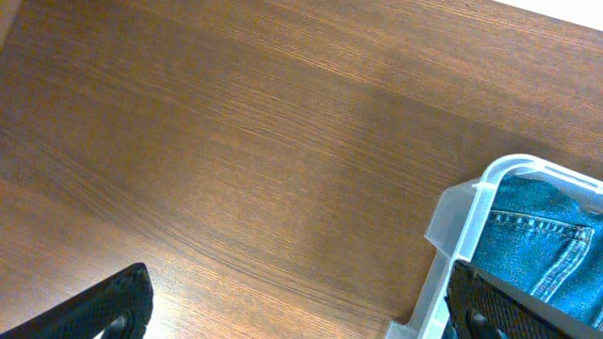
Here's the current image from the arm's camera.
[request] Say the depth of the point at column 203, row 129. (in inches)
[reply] 15 inches.
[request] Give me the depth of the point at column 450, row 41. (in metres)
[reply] 0.37 metres.
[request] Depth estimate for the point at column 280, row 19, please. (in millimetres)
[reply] 391 millimetres.
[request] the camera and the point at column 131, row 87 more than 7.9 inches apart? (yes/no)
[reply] Yes.
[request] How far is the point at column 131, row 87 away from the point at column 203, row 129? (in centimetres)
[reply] 12 centimetres.
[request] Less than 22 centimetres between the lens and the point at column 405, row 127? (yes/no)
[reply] No.
